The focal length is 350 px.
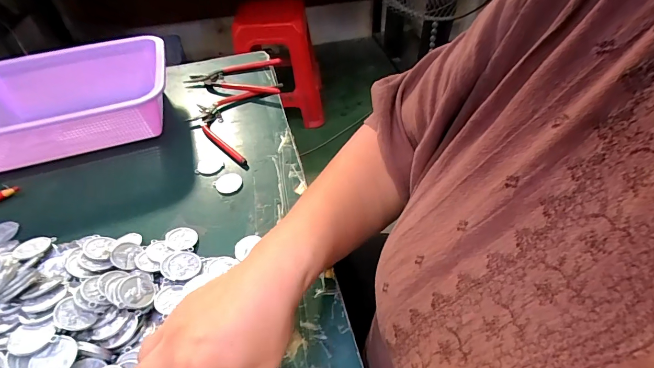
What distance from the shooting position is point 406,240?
8.95 inches

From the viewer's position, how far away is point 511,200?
177 millimetres

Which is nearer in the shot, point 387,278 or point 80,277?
point 387,278

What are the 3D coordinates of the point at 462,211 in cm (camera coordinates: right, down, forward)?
(7.7, 1.6, 19.9)

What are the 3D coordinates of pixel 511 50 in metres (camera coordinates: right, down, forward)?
(0.103, -0.074, 0.195)

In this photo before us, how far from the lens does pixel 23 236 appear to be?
0.37 meters

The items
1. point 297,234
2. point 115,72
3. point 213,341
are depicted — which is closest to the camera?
point 213,341

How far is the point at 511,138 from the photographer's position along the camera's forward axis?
0.609 feet

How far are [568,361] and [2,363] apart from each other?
346mm

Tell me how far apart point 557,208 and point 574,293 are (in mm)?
37

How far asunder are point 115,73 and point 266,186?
1.095ft

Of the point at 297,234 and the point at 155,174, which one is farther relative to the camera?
the point at 155,174

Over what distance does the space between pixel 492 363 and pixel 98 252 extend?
0.32 meters

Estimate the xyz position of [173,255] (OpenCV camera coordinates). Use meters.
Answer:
(-0.144, 0.068, 0.329)

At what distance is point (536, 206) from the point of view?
0.555ft

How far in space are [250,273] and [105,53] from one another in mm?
460

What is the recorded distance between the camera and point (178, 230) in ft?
1.18

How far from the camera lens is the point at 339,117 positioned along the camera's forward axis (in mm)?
1770

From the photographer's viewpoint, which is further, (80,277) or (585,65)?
(80,277)

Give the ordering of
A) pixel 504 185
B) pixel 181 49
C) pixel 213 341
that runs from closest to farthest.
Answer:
pixel 504 185, pixel 213 341, pixel 181 49

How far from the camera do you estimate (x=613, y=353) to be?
0.450 feet

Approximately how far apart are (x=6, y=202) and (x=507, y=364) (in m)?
0.51

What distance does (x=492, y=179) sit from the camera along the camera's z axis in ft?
0.62
